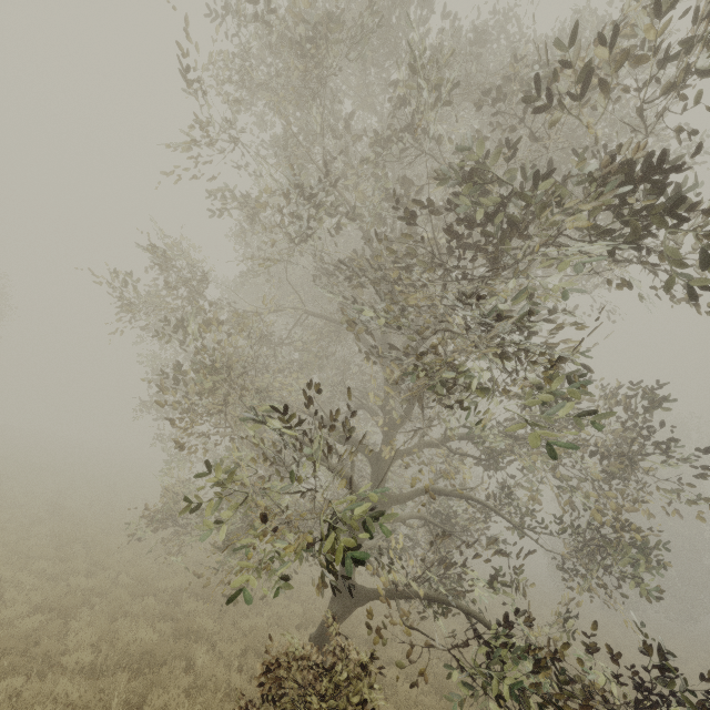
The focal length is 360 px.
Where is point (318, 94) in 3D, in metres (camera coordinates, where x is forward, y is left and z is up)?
(6.30, 0.64, 4.62)

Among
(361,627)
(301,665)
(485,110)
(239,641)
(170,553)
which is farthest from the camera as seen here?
(361,627)

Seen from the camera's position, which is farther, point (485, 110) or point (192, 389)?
point (485, 110)

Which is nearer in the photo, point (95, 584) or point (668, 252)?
point (668, 252)

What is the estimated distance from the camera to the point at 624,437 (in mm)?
8164

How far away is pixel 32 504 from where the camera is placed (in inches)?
627

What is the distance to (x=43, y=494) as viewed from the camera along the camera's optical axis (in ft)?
60.5

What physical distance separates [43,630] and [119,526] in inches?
365

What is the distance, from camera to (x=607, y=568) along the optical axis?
7672 millimetres

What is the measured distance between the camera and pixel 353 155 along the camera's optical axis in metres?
10.5

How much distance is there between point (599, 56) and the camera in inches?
120

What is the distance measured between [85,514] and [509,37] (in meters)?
23.0

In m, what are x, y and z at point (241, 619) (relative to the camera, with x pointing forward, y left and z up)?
(10.44, 3.34, -7.78)

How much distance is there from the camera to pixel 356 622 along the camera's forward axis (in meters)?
11.7

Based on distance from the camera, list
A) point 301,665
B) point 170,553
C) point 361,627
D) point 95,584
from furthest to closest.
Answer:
1. point 361,627
2. point 170,553
3. point 95,584
4. point 301,665

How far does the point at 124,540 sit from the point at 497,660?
47.4 feet

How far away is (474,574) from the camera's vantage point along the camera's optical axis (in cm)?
696

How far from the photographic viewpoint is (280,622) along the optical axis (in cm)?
1073

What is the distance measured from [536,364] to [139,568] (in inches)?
525

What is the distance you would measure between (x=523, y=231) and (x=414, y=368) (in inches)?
77.5

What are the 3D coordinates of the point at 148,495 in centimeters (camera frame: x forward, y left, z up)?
(2477, 1443, -979)

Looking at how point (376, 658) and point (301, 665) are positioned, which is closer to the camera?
point (376, 658)

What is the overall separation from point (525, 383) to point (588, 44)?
3.70 m
